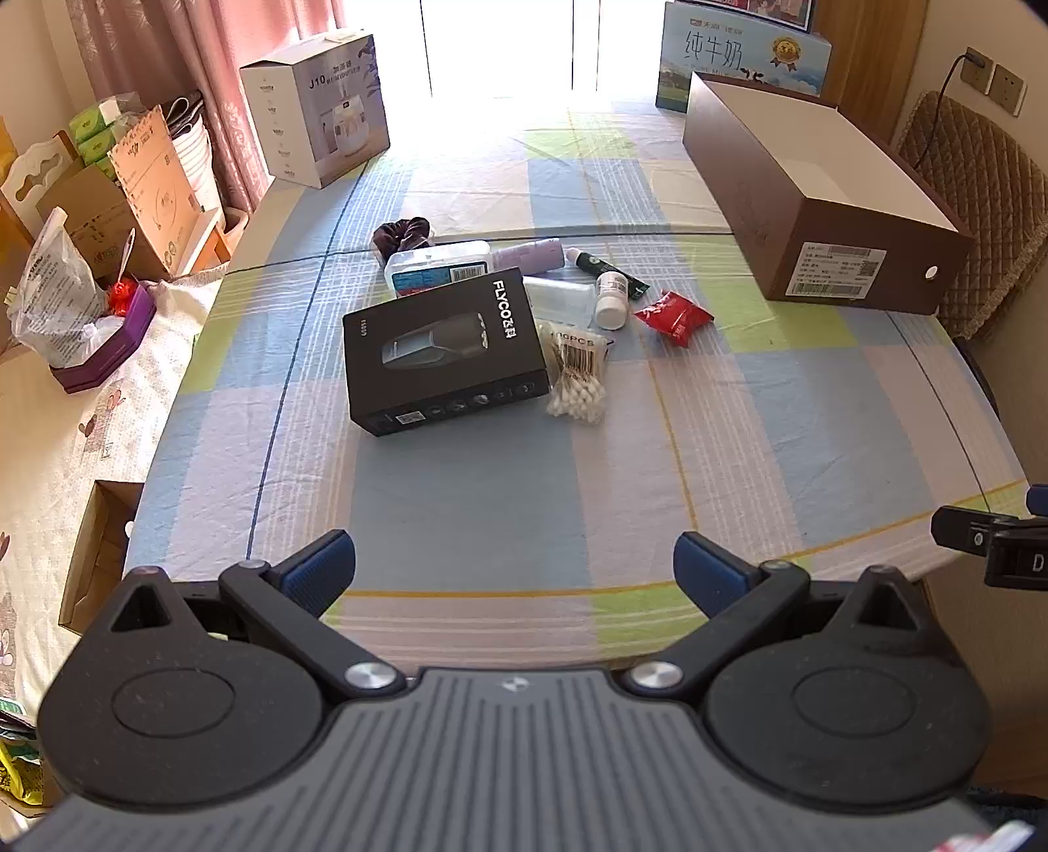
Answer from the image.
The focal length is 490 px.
Which of the milk carton box at 741,56 and the white bottle at 610,299 is at the greater distance from the camera?
[A] the white bottle [B] the milk carton box
Answer: B
depth of the white-and-blue pack at 438,263
[A] 0.36 metres [B] 0.62 metres
Answer: A
Who is nearer to the camera, the black shaver box at 445,350 or the lilac tube at 528,255?
[A] the black shaver box [B] the lilac tube
Answer: A
How long is the black shaver box at 445,350 please?
[A] 0.24 metres [B] 0.12 metres [C] 0.06 metres [D] 0.47 metres
Answer: B
Between the red packet at 674,316 and the white appliance carton at 315,108, how far is it?
[A] 0.48 metres [B] 0.07 metres [C] 0.25 metres [D] 0.13 metres
Answer: A
